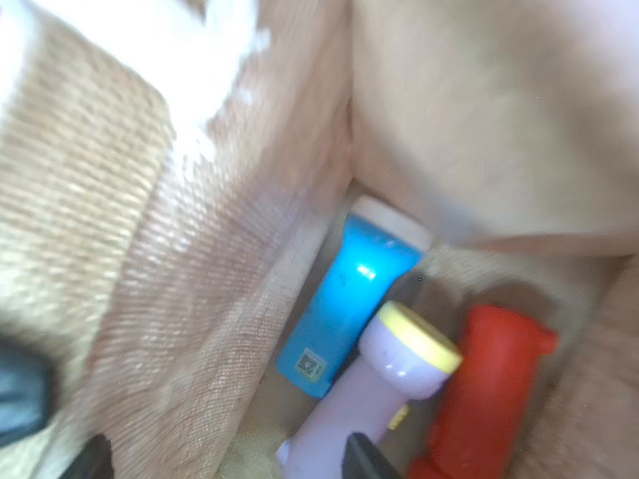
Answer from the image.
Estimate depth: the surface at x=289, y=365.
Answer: approximately 23.7 centimeters
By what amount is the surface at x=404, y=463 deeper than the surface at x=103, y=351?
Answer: approximately 16.4 centimeters
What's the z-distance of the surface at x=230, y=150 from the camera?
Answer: approximately 9.3 centimeters
